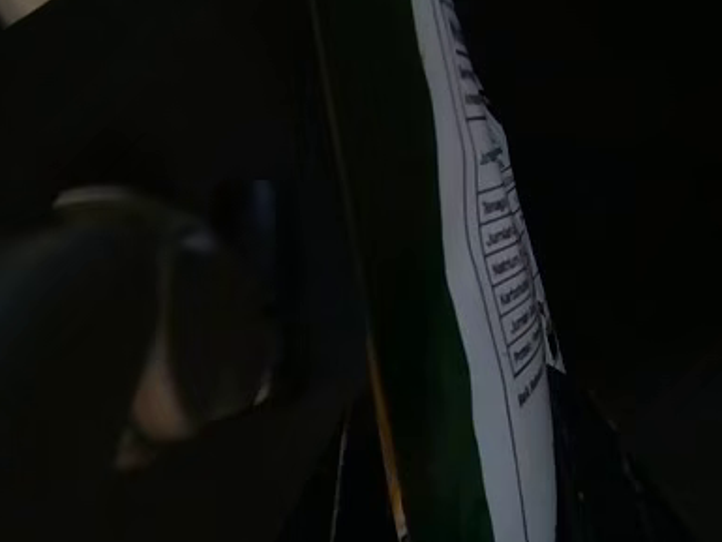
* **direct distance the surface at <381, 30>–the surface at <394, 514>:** 5 centimetres.
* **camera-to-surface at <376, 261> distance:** 7 centimetres.
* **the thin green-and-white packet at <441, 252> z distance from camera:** 7 centimetres.
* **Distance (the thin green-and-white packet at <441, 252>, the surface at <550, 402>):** 2 centimetres.
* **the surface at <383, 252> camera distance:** 7 centimetres.
